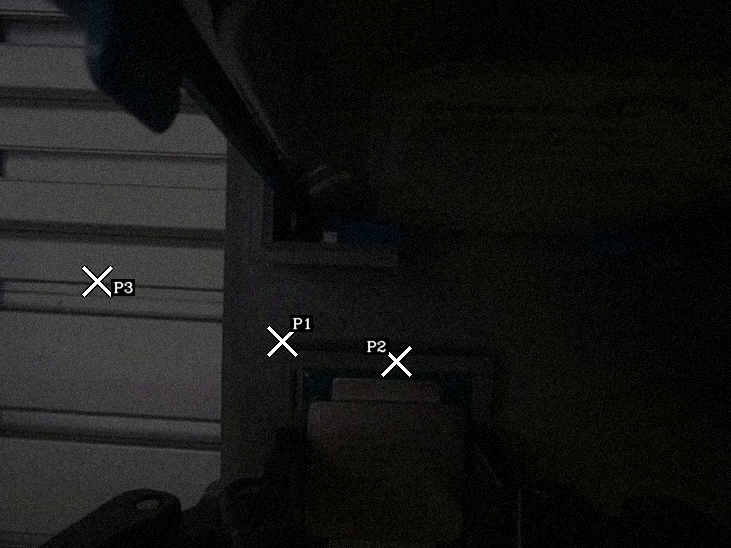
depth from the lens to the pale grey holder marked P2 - 155 mm
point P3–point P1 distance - 61 mm
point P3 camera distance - 171 mm
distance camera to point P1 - 163 mm
